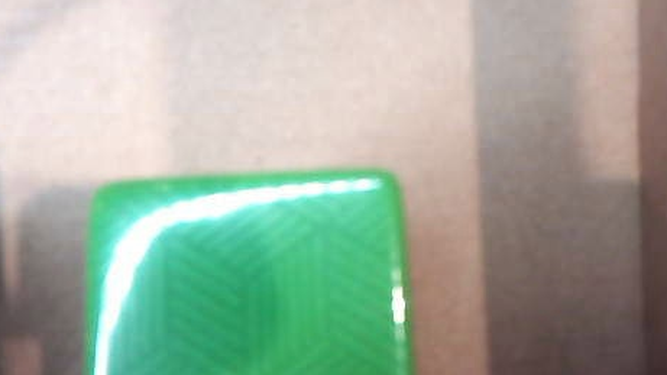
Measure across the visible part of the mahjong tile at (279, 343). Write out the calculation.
Physical size ≈ 3.0 cm
Endpoints: (87, 343), (410, 343)
Size in pixels = 410 − 87 = 323 px
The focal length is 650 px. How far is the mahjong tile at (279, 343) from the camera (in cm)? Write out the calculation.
Depth = focal length × physical size / size in pixels = 650 × 3.0 / 323 = 6.0 cm
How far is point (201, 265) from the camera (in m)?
0.061
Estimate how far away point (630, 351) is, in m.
0.114
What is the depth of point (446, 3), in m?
0.107
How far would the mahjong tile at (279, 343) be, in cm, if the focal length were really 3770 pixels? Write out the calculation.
Depth = focal length × physical size / size in pixels = 3770 × 3.0 / 323 = 35.0 cm
